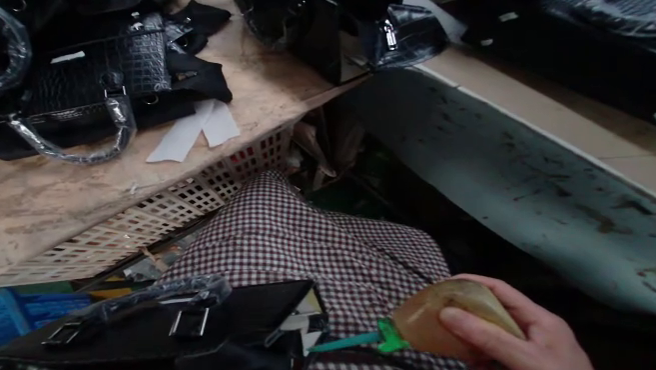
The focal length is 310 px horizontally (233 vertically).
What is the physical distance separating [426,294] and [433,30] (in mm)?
329

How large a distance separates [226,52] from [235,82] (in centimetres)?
8.1

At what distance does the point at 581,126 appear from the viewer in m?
0.39

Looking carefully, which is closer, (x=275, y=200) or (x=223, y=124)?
(x=223, y=124)

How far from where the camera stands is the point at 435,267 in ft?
1.74

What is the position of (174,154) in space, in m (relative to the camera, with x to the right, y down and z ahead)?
(-0.191, -0.050, 0.356)

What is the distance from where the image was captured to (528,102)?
1.301 feet

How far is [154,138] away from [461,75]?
0.40 meters

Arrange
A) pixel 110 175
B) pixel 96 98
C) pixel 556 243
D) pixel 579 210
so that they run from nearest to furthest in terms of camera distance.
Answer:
pixel 96 98 → pixel 110 175 → pixel 579 210 → pixel 556 243

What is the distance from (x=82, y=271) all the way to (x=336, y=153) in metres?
0.76

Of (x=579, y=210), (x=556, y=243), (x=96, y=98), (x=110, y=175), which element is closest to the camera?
(x=96, y=98)

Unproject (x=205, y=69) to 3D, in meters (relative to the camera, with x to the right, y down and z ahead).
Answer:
(-0.163, -0.206, 0.383)

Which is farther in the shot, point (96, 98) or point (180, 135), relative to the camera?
point (180, 135)

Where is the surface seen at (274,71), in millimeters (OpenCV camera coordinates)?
(-77, -215, 424)

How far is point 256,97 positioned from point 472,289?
35.8cm

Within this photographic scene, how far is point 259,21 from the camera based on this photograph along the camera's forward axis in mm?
413

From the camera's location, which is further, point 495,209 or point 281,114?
point 495,209

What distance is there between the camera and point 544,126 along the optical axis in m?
0.38

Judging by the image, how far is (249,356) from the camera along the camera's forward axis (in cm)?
17.8

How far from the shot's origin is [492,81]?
16.03 inches

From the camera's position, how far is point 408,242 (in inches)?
22.34

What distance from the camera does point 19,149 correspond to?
0.32 metres

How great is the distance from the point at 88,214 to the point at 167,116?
0.596 ft
